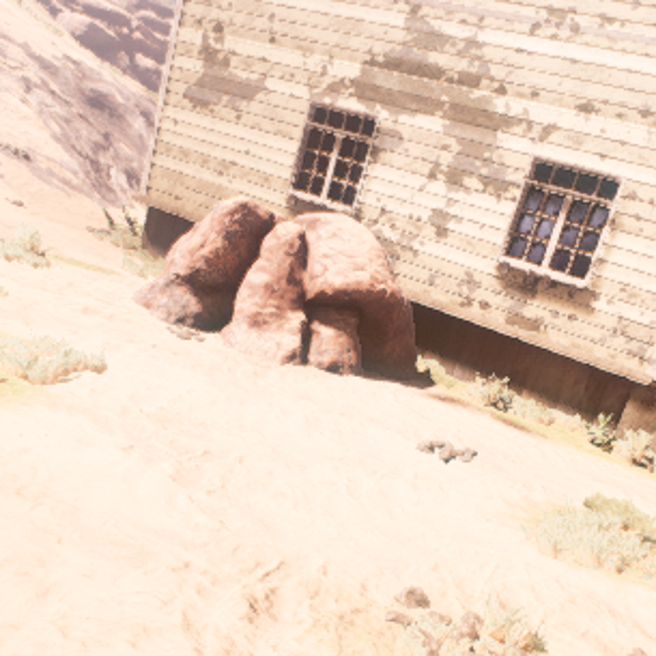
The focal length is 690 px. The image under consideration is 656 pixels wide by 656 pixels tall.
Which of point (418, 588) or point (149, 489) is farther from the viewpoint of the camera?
point (149, 489)

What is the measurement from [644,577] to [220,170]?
1072cm

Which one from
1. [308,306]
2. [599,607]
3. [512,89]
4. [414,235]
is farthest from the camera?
[414,235]

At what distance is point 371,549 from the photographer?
3.73m

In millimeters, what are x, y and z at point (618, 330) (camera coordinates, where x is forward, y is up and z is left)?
(9044, -37, -3980)

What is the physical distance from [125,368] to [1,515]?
9.37 feet

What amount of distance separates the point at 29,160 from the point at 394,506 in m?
17.0

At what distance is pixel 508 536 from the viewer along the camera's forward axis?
438 cm

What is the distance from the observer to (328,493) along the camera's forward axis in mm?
4362

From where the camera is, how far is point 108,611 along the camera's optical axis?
8.61 feet

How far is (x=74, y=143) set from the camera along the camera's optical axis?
23.4 metres

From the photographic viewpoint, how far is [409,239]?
36.1 feet

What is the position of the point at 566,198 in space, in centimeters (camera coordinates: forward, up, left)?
(964, 175, -337)

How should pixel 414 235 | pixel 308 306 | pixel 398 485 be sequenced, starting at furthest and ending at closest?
pixel 414 235 → pixel 308 306 → pixel 398 485

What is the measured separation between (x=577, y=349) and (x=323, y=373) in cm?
369

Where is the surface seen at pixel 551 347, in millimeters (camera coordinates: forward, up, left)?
(9466, -291, -3183)

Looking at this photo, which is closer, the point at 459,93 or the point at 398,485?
the point at 398,485

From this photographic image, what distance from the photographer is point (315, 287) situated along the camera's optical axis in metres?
8.58

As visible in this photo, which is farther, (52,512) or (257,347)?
(257,347)

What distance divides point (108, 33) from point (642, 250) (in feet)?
109

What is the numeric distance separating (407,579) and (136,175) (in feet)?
78.3

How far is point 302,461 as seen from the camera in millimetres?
4921

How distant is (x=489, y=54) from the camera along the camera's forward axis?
34.2 ft
